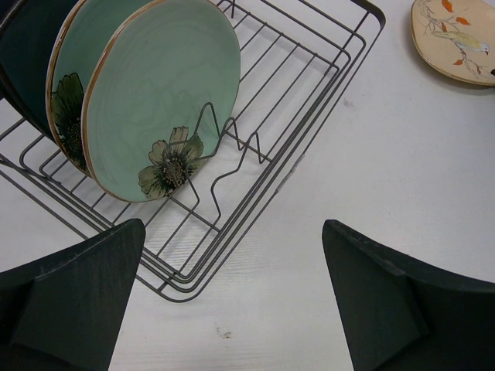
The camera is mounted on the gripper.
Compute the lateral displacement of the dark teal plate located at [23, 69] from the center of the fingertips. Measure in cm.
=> 15.1 cm left or so.
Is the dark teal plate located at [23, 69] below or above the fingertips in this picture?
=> The dark teal plate located at [23, 69] appears above the fingertips in the picture.
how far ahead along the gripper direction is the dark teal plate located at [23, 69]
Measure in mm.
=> Around 117 mm to go.
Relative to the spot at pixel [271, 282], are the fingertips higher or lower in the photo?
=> The fingertips are higher in the photo.
